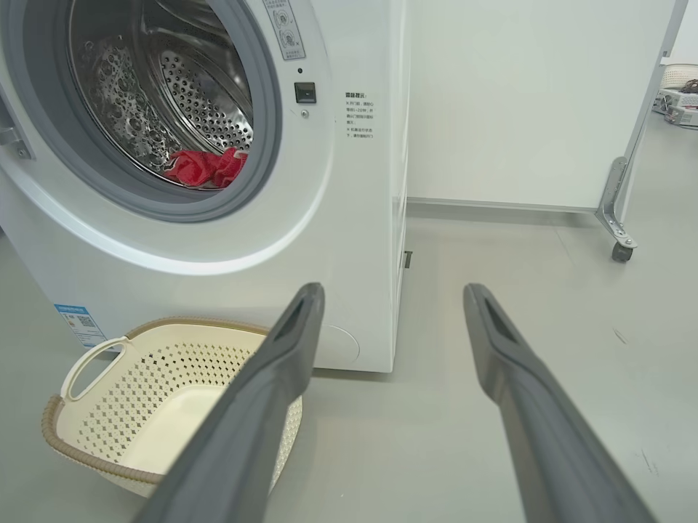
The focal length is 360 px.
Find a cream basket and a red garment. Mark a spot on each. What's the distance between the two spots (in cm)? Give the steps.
Cream basket: at (119, 427), depth ≈ 46.7 cm
Red garment: at (200, 165), depth ≈ 48.4 cm
Gap in the image plane ≈ 36.7 cm
Depth gap = 48.4 - 46.7 = 1.7 cm
Distance = √(gap in the image plane² + depth gap²) = √(36.7² + 1.7²) = 36.7 cm
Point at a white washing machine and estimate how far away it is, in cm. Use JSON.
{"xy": [119, 82], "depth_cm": 59.7}
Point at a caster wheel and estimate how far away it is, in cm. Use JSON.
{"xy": [620, 251], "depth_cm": 87.0}
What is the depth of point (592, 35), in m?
0.732
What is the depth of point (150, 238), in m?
0.478
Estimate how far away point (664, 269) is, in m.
0.850
